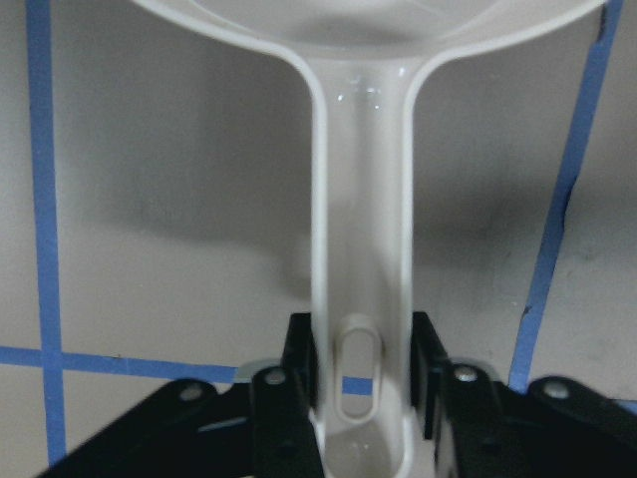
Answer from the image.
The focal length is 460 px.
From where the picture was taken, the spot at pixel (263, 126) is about 21.0 centimeters away.
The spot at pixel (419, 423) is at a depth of 13.8 centimeters.
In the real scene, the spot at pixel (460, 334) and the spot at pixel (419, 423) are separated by 10.4 centimeters, point to point.
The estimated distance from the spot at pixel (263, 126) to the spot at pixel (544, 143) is 13.1 centimeters.
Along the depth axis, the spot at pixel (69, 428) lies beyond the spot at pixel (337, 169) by 7.5 centimeters.
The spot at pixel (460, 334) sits 23.3 centimeters from the camera.
